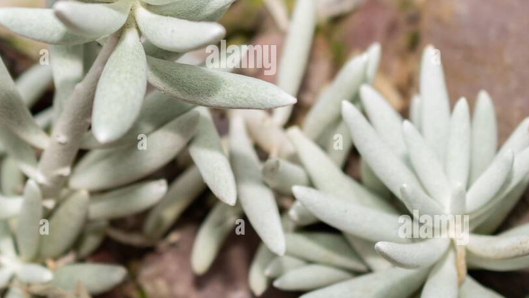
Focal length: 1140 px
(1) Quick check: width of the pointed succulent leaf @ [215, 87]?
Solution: about 0.9 centimeters
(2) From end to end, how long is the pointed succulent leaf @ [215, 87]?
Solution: about 3.9 centimeters
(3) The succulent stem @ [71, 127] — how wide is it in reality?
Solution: about 0.8 centimeters
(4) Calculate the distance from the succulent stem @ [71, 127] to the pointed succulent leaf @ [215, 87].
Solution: about 4.7 centimeters
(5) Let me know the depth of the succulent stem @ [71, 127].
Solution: about 32.1 centimeters
